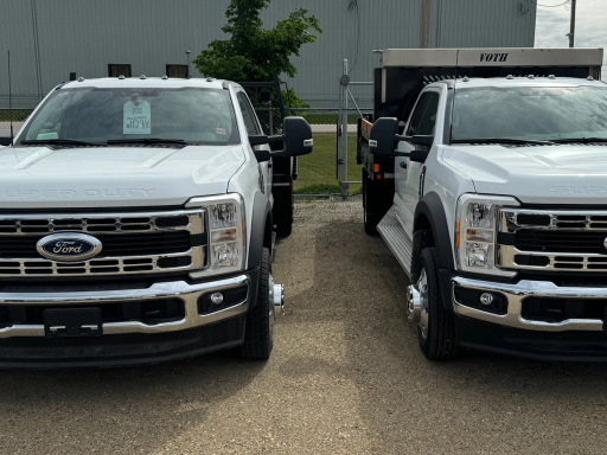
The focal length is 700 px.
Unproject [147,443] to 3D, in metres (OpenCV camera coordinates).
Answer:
(-0.84, 1.16, 3.80)

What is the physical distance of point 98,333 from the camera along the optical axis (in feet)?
13.0

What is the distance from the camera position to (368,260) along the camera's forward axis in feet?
26.2

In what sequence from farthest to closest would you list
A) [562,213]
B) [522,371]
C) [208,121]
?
[208,121] > [522,371] > [562,213]

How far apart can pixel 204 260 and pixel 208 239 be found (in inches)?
4.8

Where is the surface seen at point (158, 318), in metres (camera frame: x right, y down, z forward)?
(-0.83, 0.52, 4.04)

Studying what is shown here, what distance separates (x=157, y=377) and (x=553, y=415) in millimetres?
2523

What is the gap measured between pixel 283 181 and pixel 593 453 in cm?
585

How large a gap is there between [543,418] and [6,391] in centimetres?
329

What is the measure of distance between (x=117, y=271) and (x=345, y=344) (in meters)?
1.94

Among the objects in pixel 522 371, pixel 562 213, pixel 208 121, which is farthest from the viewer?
pixel 208 121

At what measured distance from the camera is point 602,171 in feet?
13.4

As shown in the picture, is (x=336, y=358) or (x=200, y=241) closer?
(x=200, y=241)

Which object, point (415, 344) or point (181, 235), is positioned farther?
point (415, 344)

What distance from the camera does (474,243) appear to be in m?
4.08

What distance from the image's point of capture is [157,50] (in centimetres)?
3507

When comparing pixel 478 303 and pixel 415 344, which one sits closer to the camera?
pixel 478 303

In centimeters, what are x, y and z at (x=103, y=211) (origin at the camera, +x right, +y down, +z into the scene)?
(-112, -9, 399)

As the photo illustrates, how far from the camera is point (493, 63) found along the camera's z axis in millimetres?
8175

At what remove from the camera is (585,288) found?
3.86 m

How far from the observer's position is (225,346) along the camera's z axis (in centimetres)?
433

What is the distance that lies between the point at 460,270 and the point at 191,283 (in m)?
1.60

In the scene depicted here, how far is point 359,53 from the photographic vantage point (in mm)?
34905
